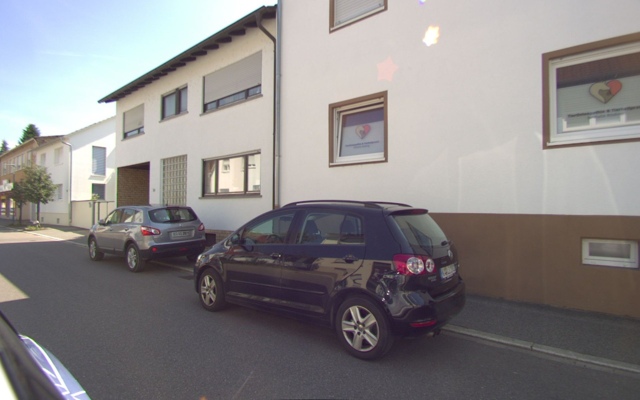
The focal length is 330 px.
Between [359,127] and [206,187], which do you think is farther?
[206,187]

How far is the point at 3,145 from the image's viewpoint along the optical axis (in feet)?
153

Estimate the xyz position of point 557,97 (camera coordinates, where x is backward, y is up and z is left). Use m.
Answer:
(-4.91, 1.45, -3.57)

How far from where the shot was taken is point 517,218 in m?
5.09

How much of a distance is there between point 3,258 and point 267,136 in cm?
861

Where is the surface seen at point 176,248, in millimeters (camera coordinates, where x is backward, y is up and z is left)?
(-7948, -1148, 3305)

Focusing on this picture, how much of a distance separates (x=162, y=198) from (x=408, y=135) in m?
10.6

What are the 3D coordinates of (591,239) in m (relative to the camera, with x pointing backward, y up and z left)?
(-4.62, -0.55, -3.84)

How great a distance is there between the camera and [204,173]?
37.0ft

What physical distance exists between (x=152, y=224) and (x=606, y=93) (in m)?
8.64

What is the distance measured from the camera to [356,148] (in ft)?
23.9

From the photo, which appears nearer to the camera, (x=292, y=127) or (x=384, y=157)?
(x=384, y=157)

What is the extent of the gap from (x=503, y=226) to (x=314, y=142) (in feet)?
13.9

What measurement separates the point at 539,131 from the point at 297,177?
16.0 ft

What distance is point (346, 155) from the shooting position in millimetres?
7324

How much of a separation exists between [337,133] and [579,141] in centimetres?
431

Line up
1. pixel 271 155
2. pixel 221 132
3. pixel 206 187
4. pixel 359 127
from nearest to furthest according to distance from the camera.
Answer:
pixel 359 127 < pixel 271 155 < pixel 221 132 < pixel 206 187

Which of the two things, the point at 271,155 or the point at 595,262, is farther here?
the point at 271,155

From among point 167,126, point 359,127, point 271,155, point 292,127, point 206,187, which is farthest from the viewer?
point 167,126

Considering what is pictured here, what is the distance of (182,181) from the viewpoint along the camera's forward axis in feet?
40.6

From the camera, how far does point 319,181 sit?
7.57 metres

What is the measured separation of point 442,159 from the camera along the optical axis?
585 cm

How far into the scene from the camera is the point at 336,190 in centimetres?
729
